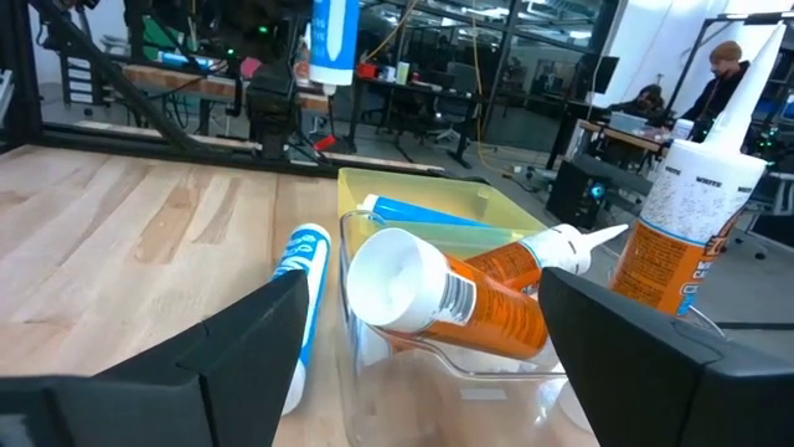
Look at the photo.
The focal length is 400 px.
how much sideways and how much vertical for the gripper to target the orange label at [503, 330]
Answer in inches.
2.0 right, 3.3 down
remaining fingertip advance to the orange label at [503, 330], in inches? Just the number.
3.7
